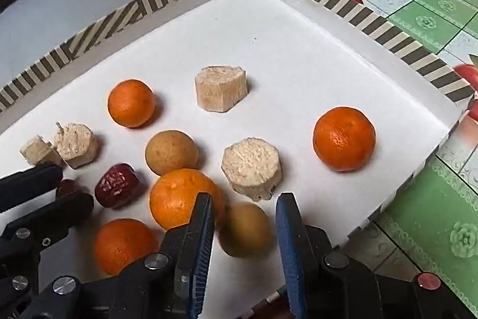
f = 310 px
Question: With the camera turned upside down around its lens axis, which side of the dark red date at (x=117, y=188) would the small brown round fruit at (x=246, y=231) be on, right or left?
Answer: left

Question: Would pulling the beige chunk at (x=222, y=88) toward the dark red date mean dragging it to the left in the image?
Answer: yes

Question: Moving at the same steady speed straight from the camera, which could the gripper reach first, the small brown round fruit at (x=246, y=231) or the beige chunk?
Answer: the small brown round fruit

Question: Sorting the small brown round fruit at (x=246, y=231) and the beige chunk by pixel row counted from the top, smallest first, which ends up first in the list: the small brown round fruit at (x=246, y=231) or the beige chunk?
Answer: the beige chunk

Question: Would the beige chunk lead if the beige chunk and the small brown round fruit at (x=246, y=231) got reeled in toward the camera together?
Answer: no

